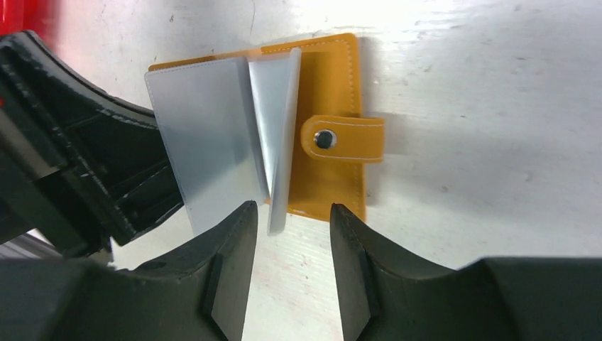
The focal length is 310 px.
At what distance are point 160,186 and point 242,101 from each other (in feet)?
0.208

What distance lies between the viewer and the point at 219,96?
152 millimetres

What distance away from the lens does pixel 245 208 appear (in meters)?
0.128

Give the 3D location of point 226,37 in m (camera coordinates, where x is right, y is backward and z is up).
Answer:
(-0.046, -0.194, 0.084)

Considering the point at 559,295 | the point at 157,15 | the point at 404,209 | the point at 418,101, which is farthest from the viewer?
the point at 157,15

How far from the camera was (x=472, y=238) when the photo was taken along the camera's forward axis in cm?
17.1

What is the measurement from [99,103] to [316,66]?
0.106 meters

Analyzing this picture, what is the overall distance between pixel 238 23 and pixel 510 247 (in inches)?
7.89

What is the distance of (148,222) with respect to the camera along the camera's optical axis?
0.528ft

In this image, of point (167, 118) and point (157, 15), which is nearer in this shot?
point (167, 118)

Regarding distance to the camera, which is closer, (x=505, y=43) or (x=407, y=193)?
(x=505, y=43)

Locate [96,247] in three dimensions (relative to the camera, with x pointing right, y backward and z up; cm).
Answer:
(-8.9, -13.5, -3.4)

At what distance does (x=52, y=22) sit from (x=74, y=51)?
0.031 meters

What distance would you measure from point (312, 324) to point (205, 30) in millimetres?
235

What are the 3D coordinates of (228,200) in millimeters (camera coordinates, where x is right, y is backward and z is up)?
(-40, -173, -17)

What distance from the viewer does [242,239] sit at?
0.104m

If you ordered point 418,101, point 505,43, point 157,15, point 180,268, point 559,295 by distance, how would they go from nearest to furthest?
1. point 559,295
2. point 180,268
3. point 505,43
4. point 418,101
5. point 157,15

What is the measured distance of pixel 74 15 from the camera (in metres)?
0.247

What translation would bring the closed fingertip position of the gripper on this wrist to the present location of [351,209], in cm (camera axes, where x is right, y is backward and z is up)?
(3.6, -4.1, -0.6)

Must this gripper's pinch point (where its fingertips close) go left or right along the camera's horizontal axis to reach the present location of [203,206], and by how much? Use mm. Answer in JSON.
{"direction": "left", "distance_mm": 49}

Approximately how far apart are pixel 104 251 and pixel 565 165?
214 millimetres

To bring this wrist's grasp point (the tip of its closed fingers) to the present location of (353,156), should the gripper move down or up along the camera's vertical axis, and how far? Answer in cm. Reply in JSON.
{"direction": "up", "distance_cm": 2.5}

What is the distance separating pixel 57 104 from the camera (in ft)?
0.409

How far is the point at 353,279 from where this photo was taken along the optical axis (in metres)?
0.086

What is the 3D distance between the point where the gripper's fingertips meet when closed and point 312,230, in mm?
74

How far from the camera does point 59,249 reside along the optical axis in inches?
5.05
